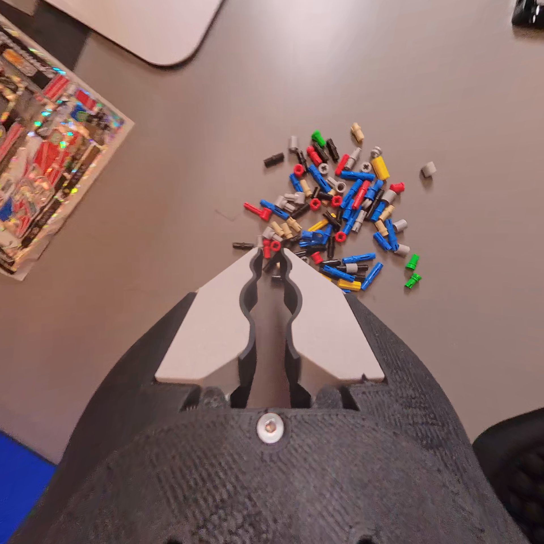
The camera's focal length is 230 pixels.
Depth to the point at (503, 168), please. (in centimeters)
16.7 centimeters from the camera.
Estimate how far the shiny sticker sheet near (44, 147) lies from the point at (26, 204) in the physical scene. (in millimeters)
Best guess: 49 millimeters.
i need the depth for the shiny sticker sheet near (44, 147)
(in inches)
It's 7.3 inches away.
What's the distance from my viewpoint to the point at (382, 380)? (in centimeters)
Its depth is about 6.4 centimeters.
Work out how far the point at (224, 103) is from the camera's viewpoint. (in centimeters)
It's 17.6 centimeters away.
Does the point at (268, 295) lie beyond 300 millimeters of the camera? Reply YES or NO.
NO.
